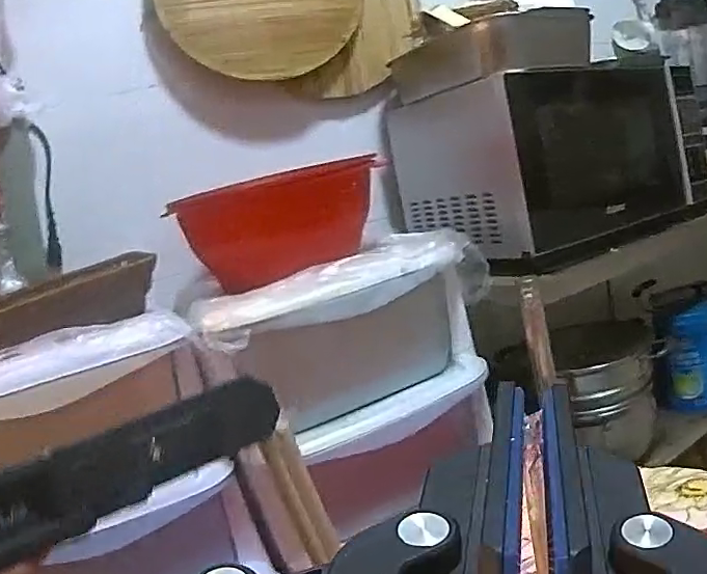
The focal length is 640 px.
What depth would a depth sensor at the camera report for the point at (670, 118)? about 38.1 inches
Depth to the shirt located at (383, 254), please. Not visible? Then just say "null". null
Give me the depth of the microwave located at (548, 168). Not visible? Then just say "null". about 33.2 inches
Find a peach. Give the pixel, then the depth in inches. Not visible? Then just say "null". null
